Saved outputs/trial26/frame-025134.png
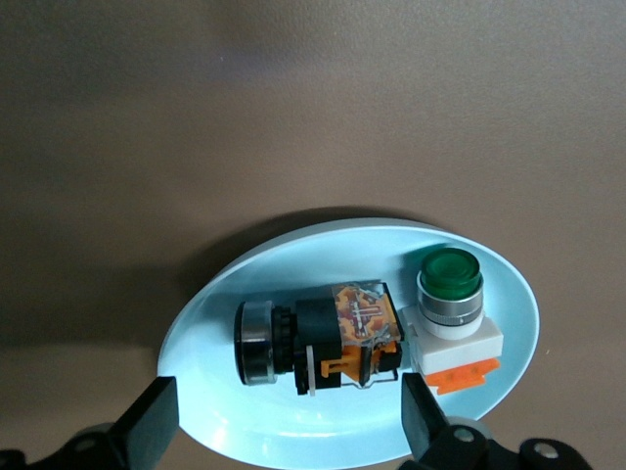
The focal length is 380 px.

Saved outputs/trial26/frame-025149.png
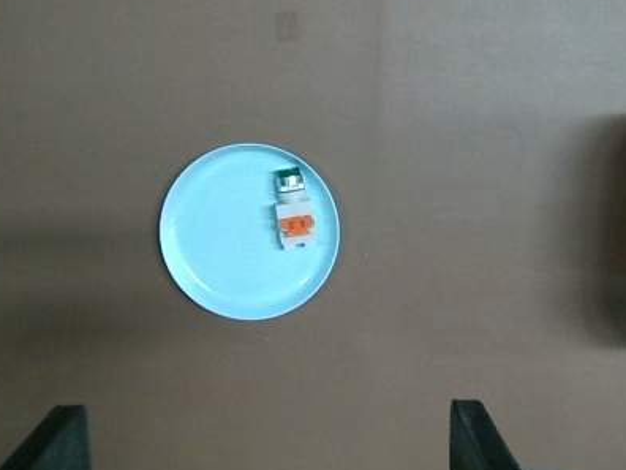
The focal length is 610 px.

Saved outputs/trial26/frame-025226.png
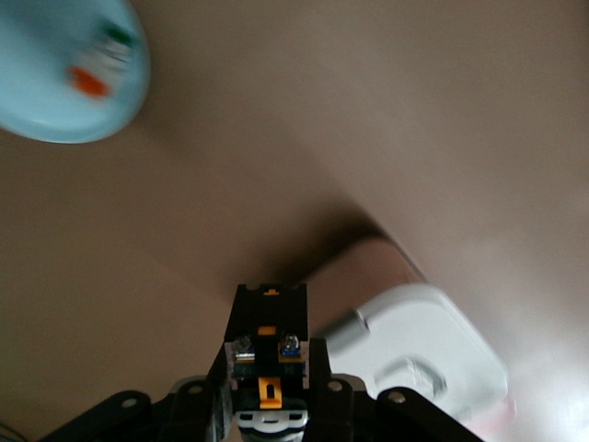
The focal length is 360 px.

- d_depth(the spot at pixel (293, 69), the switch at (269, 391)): 10.2 inches
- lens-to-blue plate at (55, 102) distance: 14.4 inches
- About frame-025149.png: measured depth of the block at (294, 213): 24.2 inches
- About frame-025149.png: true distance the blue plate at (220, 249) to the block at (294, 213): 3.6 inches
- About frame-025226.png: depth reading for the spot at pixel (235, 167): 17.2 inches
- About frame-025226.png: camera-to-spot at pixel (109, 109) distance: 14.6 inches
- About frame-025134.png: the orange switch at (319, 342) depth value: 5.7 inches
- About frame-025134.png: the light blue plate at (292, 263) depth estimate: 6.2 inches
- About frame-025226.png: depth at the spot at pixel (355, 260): 19.3 inches
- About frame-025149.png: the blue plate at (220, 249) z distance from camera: 25.4 inches
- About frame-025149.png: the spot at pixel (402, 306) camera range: 26.3 inches
